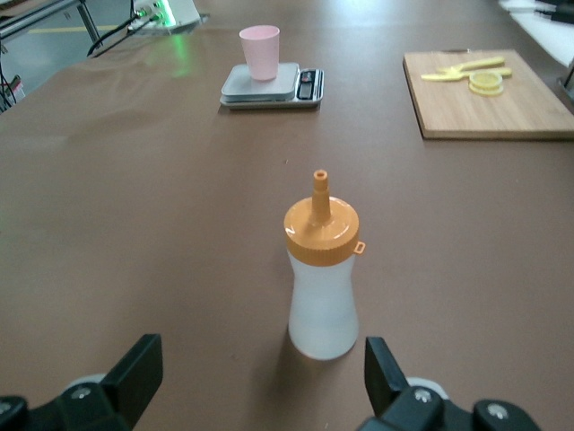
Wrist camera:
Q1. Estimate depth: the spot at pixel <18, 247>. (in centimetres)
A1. 46.9 centimetres

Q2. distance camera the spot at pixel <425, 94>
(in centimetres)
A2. 64.5 centimetres

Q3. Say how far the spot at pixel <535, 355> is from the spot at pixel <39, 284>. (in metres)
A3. 0.546 metres

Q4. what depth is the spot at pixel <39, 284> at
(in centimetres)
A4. 42.1 centimetres

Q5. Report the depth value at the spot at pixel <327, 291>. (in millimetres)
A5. 271 millimetres

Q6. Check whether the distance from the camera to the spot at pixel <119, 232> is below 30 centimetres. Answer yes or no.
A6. no

